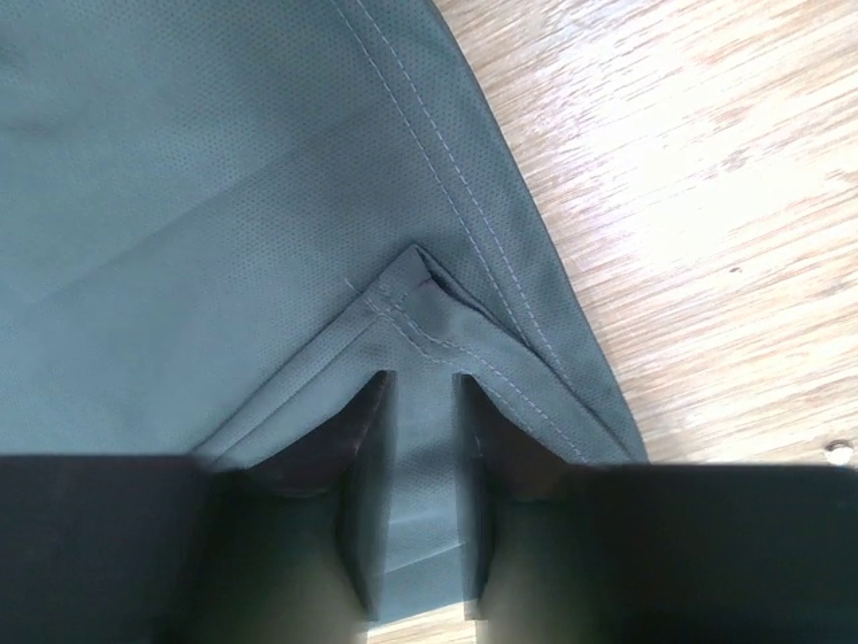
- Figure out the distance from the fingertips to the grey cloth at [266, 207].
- About 7.0 cm from the grey cloth.
